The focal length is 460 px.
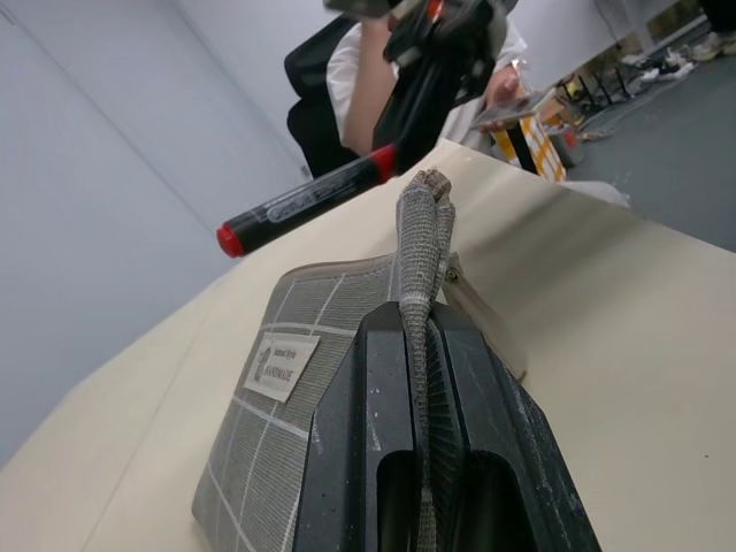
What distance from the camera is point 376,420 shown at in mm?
63

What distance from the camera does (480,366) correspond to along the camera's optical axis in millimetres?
71

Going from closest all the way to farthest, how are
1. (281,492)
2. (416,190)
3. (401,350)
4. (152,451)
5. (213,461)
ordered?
(401,350) < (416,190) < (281,492) < (213,461) < (152,451)

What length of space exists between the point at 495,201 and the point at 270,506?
0.825 ft

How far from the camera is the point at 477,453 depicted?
0.060m

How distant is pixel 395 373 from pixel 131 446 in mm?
430

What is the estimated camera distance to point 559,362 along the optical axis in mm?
177

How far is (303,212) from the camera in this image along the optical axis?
0.194m

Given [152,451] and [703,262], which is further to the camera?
[152,451]

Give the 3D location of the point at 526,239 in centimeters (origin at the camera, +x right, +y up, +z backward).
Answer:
(9.2, 2.2, -26.3)

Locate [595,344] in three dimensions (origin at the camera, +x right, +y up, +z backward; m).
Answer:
(0.087, -0.026, -0.173)

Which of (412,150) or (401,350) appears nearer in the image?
(401,350)

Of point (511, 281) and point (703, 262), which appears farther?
point (511, 281)

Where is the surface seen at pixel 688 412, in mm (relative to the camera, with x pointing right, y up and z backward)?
(94, -40, -132)

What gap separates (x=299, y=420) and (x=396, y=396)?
0.110 m

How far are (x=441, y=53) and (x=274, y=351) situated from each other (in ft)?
0.508

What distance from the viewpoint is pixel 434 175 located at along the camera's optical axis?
0.400 feet

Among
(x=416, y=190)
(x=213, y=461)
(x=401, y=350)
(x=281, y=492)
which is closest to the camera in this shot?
(x=401, y=350)

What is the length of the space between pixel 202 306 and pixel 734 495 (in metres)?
0.661

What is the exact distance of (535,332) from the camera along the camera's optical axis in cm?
19.9

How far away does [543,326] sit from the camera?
0.199 meters

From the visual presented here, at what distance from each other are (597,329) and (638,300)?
0.020 metres

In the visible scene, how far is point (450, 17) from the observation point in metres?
0.197
